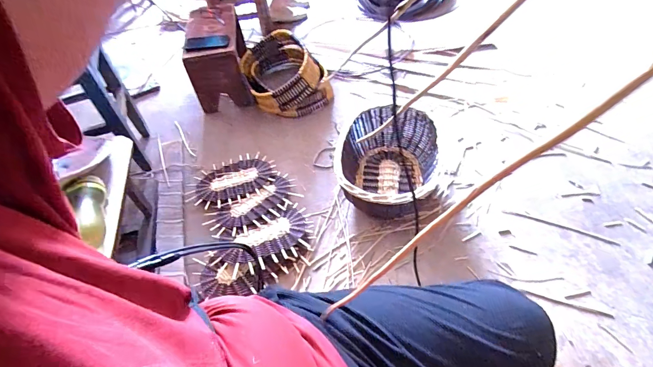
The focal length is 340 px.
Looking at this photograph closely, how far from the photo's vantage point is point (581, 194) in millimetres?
1077

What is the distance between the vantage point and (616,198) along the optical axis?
41.85 inches

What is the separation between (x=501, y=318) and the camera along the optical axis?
15.93 inches

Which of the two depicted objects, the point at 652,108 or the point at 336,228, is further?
the point at 652,108

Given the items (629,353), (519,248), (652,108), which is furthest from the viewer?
(652,108)

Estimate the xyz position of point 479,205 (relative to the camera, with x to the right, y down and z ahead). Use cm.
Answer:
(47.3, 6.9, 105.9)

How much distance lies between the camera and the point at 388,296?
0.437 meters

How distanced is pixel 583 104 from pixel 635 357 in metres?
0.950

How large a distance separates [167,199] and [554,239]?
1214mm

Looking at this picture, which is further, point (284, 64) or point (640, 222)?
point (284, 64)

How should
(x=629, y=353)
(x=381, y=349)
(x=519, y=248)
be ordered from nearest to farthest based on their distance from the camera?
(x=381, y=349), (x=629, y=353), (x=519, y=248)

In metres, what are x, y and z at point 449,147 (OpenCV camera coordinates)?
(0.439, -0.127, 1.223)

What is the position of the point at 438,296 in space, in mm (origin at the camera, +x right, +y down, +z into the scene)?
(142, 143, 432)

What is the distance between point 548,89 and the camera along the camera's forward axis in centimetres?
142.5

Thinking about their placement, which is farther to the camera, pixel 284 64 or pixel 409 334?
pixel 284 64

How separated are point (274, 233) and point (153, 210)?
1.425 feet

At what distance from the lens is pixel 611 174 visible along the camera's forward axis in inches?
44.19

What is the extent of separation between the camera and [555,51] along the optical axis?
154.8 centimetres

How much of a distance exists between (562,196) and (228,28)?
1.367 meters

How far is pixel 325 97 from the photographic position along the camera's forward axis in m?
1.387

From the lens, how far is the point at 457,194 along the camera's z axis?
1.095 meters

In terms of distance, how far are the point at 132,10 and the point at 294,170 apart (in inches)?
67.55

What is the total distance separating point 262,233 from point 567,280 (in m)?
0.844
